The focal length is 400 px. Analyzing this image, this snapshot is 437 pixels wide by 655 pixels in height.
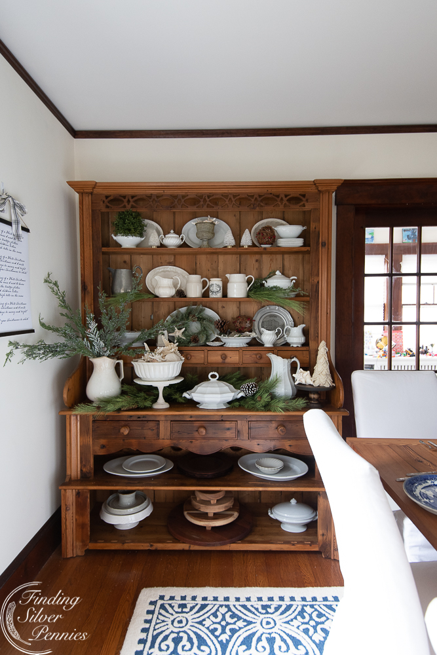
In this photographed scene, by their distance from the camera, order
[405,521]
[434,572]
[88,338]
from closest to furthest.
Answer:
[434,572] → [405,521] → [88,338]

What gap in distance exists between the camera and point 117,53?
70.7 inches

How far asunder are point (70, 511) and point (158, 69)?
2.25m

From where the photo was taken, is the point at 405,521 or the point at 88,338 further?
the point at 88,338

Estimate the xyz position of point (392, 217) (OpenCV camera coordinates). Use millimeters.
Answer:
(1154, -734, 2672)

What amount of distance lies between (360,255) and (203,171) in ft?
3.83

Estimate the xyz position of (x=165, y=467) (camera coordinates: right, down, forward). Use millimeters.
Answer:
(-304, 800, 2299)

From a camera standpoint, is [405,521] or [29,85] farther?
[29,85]

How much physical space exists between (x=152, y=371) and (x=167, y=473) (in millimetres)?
622

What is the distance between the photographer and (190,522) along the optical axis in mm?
2309

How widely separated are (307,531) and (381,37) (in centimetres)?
242

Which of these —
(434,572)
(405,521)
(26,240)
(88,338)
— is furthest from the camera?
(88,338)

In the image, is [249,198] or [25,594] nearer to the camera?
[25,594]

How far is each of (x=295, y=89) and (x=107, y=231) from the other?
1.36 meters

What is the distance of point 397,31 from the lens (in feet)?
5.41

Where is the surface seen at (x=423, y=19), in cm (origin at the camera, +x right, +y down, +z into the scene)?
(80, -121, 158)

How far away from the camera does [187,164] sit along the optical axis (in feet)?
8.45

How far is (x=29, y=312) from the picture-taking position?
1947mm

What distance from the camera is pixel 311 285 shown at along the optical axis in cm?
236

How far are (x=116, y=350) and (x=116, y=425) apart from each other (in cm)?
40

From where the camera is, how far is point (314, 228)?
2344 millimetres

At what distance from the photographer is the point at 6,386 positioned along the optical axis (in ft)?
5.77

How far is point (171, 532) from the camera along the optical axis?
2.19m
